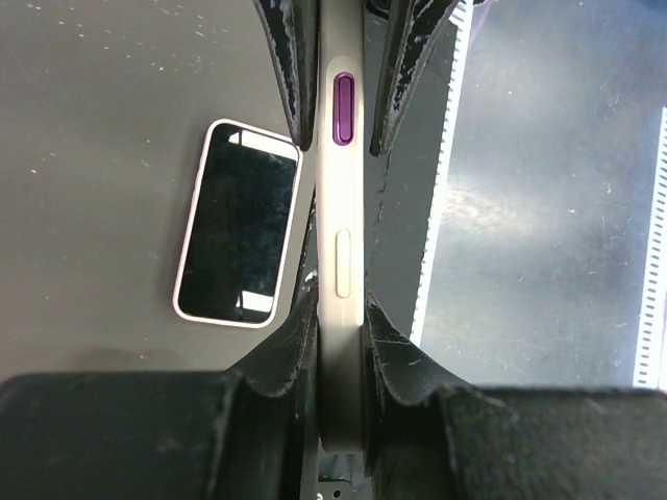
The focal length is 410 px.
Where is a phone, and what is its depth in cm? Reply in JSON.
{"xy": [242, 208], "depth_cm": 30.8}
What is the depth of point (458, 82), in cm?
40.4
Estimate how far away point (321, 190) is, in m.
0.104
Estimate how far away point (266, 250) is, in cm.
31.5
